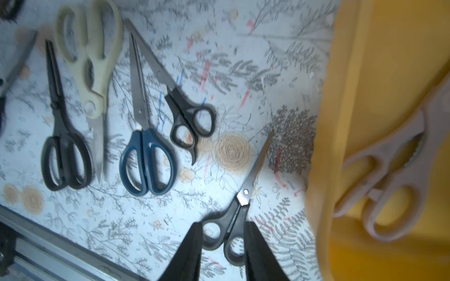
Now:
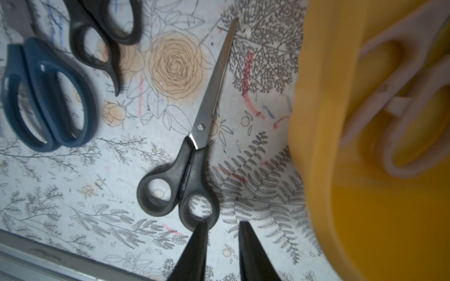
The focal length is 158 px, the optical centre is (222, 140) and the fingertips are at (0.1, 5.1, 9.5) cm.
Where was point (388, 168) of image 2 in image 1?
[371, 233]
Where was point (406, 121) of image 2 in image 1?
[380, 204]
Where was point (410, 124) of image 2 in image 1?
[383, 206]
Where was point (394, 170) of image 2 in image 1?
[376, 236]
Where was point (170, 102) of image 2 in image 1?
[226, 172]
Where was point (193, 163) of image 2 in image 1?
[238, 214]
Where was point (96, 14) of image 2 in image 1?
[189, 119]
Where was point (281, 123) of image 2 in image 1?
[299, 193]
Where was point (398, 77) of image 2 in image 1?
[373, 177]
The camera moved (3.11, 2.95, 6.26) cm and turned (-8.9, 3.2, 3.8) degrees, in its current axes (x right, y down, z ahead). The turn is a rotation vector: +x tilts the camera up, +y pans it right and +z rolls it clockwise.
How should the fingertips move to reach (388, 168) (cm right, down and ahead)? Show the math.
Match in image 1: (371, 233)
Lens distortion: small
Without the rotation = (371, 233) rotated by (8.9, -3.2, -3.8) degrees = (350, 191)
Disparity in x = 350 - 388 = -38 px
Pixels from centre = 350 - 222 = 128 px
Depth = (focal length · move right - pixels from centre · move ahead) / disparity = (158 · 3.11 - 128 · 6.26) / (-38) = (491.38 - 801.28) / (-38) = -309.9 / (-38) = 8.2 cm
Right of the camera = (x - centre x) · depth / focal length = (388 - 222) · 8.2 / 158 = 8.6 cm
Down from the camera = (y - centre y) · depth / focal length = (168 - 140) · 8.2 / 158 = 1.5 cm
Offset = (right, down, depth) - fingertips = (8.6, 1.5, 8.2) - (0.1, 5.1, 9.5) = (8.5, -3.6, -1.3) cm
Is that point where the fingertips would close? no
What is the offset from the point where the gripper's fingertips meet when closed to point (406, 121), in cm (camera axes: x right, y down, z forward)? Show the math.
Match in image 1: (380, 204)
Lens distortion: small
Without the rotation = (380, 204) rotated by (8.9, -3.2, -3.8) degrees = (360, 165)
Disparity in x = 360 - 406 = -46 px
Pixels from centre = 360 - 222 = 138 px
Depth = (focal length · move right - pixels from centre · move ahead) / disparity = (158 · 3.11 - 138 · 6.26) / (-46) = (491.38 - 863.88) / (-46) = -372.5 / (-46) = 8.1 cm
Right of the camera = (x - centre x) · depth / focal length = (406 - 222) · 8.1 / 158 = 9.4 cm
Down from the camera = (y - centre y) · depth / focal length = (121 - 140) · 8.1 / 158 = -1.0 cm
Offset = (right, down, depth) - fingertips = (9.4, -1.0, 8.1) - (0.1, 5.1, 9.5) = (9.3, -6.1, -1.4) cm
Is that point where the fingertips would close? no
